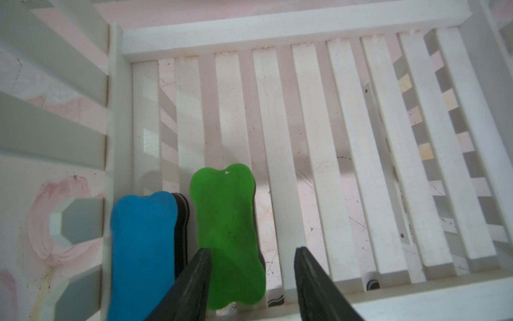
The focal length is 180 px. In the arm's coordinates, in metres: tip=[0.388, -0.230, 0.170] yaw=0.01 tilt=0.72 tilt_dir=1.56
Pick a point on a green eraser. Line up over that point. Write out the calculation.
Green eraser: pixel (227, 222)
Going straight down, the gripper lands at: (253, 257)
Gap right in the image: about -0.014 m
Gap up in the image: about 0.017 m
Image right, in the arm's axes = (cos(yaw), sin(yaw)) = (cos(0.01), sin(0.01)) = (1.000, 0.010)
Image up, in the arm's axes = (-sin(yaw), cos(yaw)) = (-0.010, 1.000)
Move = gap right * image right + gap up * image up = -0.014 * (1.000, 0.010) + 0.017 * (-0.010, 1.000) = (-0.014, 0.017) m
Goal = tip + move = (0.388, -0.230) + (-0.014, 0.017) = (0.374, -0.213) m
Distance to move = sqrt((-0.014)^2 + 0.017^2) = 0.022 m
Lined up to begin with (within 0.02 m)? 0.022 >= 0.02, so no
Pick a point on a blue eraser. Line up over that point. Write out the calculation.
Blue eraser: pixel (142, 250)
Going straight down, the gripper lands at: (253, 257)
Gap right in the image: about -0.060 m
Gap up in the image: about 0.004 m
Image right, in the arm's axes = (cos(yaw), sin(yaw)) = (cos(0.01), sin(0.01)) = (1.000, 0.010)
Image up, in the arm's axes = (-sin(yaw), cos(yaw)) = (-0.010, 1.000)
Move = gap right * image right + gap up * image up = -0.060 * (1.000, 0.010) + 0.004 * (-0.010, 1.000) = (-0.060, 0.003) m
Goal = tip + move = (0.388, -0.230) + (-0.060, 0.003) = (0.328, -0.227) m
Distance to move = sqrt((-0.060)^2 + 0.003^2) = 0.060 m
Lined up to begin with (within 0.02 m)? 0.060 >= 0.02, so no
